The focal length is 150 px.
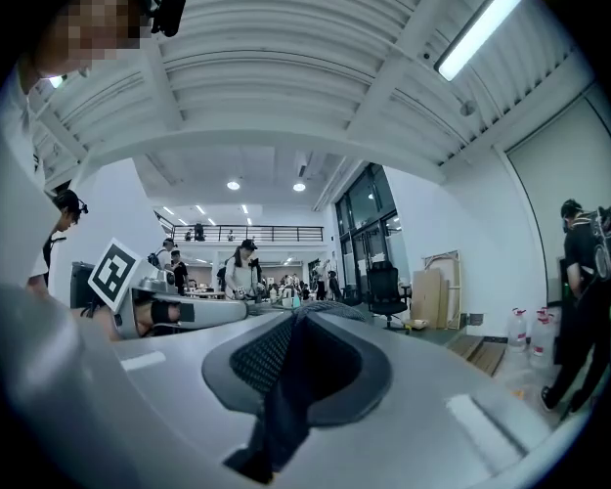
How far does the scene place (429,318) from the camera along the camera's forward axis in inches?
77.52

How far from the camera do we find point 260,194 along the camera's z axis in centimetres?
694.6

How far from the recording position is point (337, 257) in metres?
6.446

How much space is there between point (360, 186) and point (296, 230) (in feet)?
11.856

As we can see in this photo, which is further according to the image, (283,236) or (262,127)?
(283,236)

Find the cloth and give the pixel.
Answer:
(285, 405)

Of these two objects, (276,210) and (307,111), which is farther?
(276,210)

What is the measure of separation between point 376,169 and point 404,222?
8.052 feet

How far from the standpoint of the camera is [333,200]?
6.927 meters

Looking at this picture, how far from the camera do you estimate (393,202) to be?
3637 millimetres

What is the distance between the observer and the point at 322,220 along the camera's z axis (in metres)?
7.947

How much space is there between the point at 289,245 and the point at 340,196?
11.040 feet

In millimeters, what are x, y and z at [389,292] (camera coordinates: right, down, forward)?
(1437, 832, 2273)

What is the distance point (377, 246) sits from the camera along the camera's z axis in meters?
4.449

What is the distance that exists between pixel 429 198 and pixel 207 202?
28.669 feet

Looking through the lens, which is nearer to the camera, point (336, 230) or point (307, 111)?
point (307, 111)

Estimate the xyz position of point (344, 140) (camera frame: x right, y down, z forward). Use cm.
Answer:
(43.5, -114.8, 139.8)

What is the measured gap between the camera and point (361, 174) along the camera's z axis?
5134 millimetres
